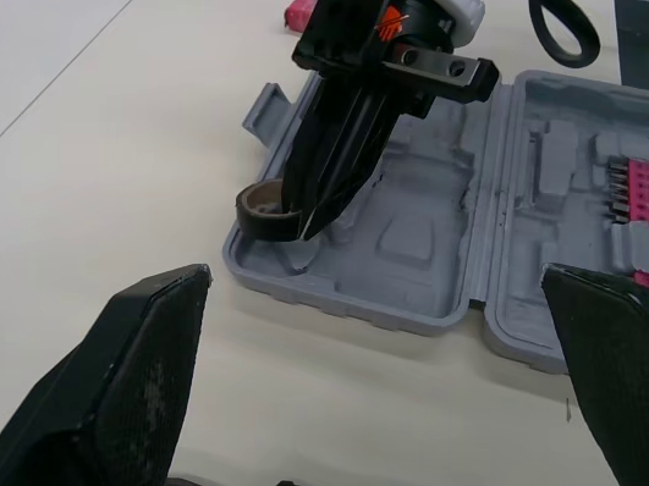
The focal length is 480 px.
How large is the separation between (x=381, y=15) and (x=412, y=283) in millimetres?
124

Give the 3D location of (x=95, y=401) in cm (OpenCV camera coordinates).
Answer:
(-2.7, 1.9, 5.9)

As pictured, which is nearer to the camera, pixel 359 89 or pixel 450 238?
pixel 359 89

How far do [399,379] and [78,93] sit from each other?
0.949 ft

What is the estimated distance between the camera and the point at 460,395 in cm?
21.1

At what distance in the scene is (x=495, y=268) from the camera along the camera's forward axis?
229mm

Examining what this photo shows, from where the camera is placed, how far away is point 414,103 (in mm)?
202

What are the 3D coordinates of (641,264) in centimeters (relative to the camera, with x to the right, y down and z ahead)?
(15.1, 1.0, 22.5)

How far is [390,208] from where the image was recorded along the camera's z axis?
26.2 cm

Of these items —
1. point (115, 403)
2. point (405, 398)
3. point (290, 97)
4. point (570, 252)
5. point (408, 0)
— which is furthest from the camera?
point (290, 97)

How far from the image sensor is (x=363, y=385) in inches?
8.46

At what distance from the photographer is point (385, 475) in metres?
0.195

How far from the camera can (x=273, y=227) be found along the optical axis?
0.689ft

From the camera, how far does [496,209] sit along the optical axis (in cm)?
24.8

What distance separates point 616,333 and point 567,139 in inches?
9.10

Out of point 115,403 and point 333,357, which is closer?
point 115,403

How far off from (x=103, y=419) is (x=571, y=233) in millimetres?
248

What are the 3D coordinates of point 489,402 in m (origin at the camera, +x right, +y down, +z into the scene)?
(0.072, 0.070, 0.209)

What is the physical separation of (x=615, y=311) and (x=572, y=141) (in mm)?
231

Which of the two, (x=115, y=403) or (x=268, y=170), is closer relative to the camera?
(x=115, y=403)

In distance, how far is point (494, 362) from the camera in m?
0.219

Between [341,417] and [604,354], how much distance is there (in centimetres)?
14.6

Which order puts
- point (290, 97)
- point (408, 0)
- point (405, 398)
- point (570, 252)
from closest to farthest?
point (408, 0) → point (405, 398) → point (570, 252) → point (290, 97)
